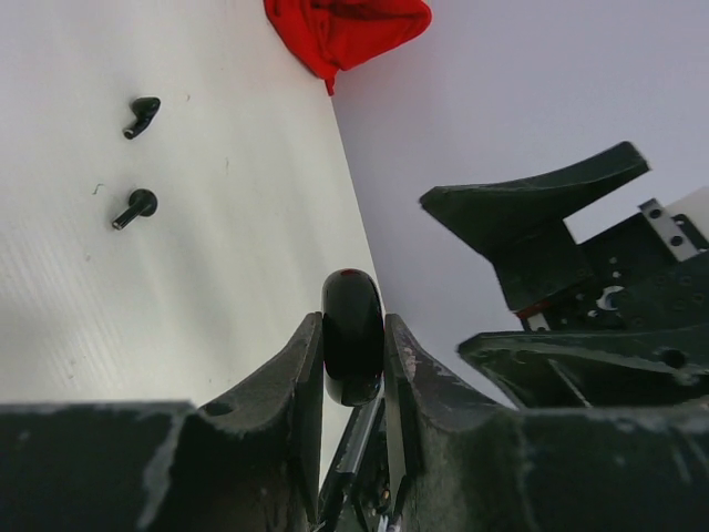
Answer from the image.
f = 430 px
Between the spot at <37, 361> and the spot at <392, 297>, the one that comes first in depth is the spot at <37, 361>.
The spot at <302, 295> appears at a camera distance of 450 mm.
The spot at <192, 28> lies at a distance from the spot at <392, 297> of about 577 mm.
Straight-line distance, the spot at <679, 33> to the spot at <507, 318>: 499 mm.
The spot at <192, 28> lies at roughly 339 mm from the camera.
